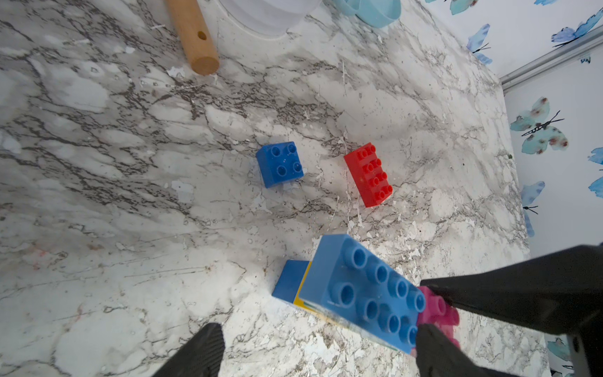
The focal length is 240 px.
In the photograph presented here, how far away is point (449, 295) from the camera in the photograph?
0.364 feet

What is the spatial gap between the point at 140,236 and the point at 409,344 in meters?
0.175

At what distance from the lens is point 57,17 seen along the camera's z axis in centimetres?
17.1

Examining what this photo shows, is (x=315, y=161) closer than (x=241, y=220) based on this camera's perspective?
No

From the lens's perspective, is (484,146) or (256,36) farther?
(484,146)

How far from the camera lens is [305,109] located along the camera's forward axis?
0.261m

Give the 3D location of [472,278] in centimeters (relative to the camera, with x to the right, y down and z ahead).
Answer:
(8.1, 4.0, 10.4)

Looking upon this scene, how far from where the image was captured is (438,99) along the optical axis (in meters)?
0.432

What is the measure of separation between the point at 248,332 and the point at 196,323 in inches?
1.59

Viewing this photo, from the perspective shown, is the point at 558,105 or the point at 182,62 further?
the point at 558,105

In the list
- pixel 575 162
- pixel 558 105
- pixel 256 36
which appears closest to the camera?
pixel 256 36

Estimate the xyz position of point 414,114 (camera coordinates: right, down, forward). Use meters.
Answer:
(0.185, -0.112, 0.377)

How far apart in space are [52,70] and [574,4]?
0.864 meters

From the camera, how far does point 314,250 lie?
0.762 ft

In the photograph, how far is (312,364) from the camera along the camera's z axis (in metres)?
0.208

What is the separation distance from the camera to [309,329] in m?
0.213

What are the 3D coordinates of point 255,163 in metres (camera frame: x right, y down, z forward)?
(-0.041, -0.020, 0.219)

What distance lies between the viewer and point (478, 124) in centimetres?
51.4

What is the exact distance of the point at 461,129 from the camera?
46.1 cm

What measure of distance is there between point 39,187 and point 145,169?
51mm

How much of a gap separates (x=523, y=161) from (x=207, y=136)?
0.817m

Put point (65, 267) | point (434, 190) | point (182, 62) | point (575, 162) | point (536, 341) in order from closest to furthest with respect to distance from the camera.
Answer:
point (65, 267), point (182, 62), point (434, 190), point (536, 341), point (575, 162)

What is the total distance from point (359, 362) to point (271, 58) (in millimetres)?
306
